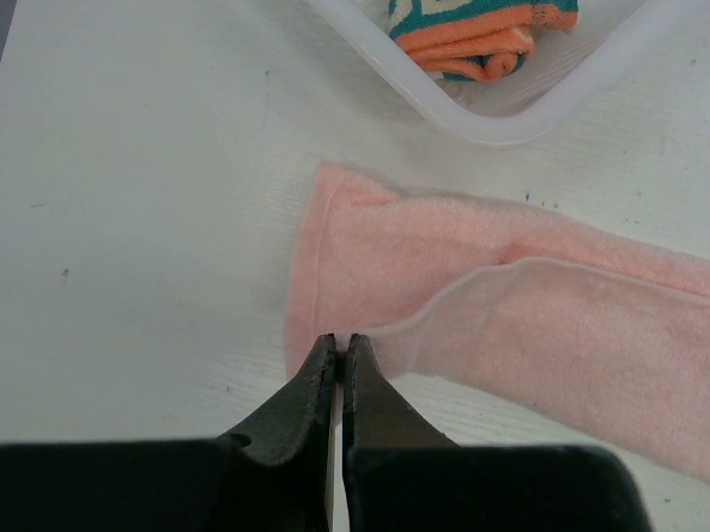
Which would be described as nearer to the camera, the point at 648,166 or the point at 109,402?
the point at 648,166

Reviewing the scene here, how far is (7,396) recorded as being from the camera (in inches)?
12.15

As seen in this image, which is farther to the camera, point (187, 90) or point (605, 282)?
point (187, 90)

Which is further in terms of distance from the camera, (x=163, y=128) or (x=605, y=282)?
(x=163, y=128)

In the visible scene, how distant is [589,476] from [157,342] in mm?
308

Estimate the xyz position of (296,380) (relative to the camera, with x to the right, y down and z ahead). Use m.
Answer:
(-0.013, 0.026, 0.105)

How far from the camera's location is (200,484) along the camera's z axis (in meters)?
0.032

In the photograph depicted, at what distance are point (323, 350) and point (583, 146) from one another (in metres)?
0.241

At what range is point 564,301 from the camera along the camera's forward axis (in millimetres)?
271

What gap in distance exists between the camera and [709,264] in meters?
0.275

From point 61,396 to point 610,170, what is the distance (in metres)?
0.378

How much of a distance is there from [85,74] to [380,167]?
0.206m

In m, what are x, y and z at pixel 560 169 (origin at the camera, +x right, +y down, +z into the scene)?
(0.129, -0.061, 0.286)

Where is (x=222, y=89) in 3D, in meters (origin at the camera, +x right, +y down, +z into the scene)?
(-0.086, -0.115, 0.305)

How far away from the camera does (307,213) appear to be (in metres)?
0.290

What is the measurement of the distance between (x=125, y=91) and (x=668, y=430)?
1.328 feet

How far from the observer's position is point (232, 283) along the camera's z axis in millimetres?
300

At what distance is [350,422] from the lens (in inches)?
3.24

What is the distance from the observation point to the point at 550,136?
0.287 metres

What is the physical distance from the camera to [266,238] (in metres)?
0.299

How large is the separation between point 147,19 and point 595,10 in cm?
29.0
